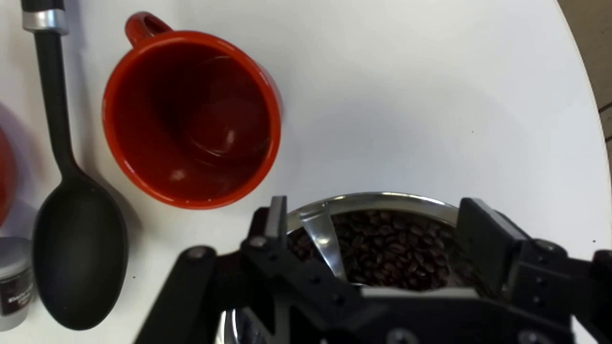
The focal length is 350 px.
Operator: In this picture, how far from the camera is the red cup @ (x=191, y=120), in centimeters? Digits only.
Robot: 25.6
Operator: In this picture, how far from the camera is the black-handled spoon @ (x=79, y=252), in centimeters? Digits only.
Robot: 26.4
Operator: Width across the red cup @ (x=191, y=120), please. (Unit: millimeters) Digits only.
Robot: 91
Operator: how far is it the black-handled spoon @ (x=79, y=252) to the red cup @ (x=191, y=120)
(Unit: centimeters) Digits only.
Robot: 13.1
